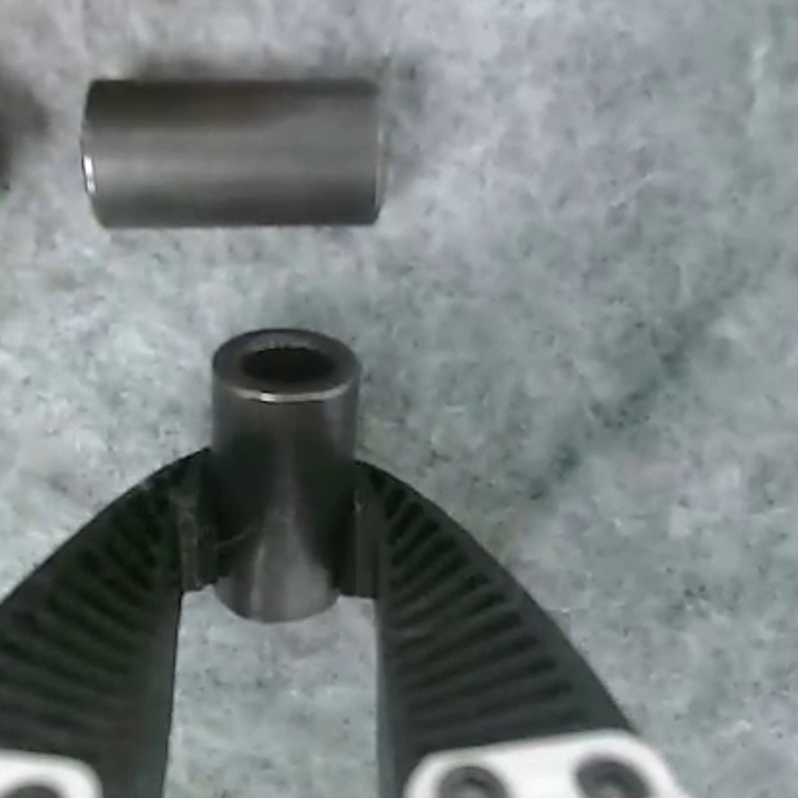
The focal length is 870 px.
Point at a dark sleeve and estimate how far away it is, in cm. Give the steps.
Pixel: (283, 438)
Opposite edges: (281, 329), (281, 621)
Apparent span = 621 - 329 = 292 px
True span ≈ 3.8 cm
Depth = focal length * true span / apparent span = 870 * 3.8 / 292 = 11.3 cm
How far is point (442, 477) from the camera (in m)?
0.128
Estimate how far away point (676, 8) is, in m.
0.117
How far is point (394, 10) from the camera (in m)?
0.115
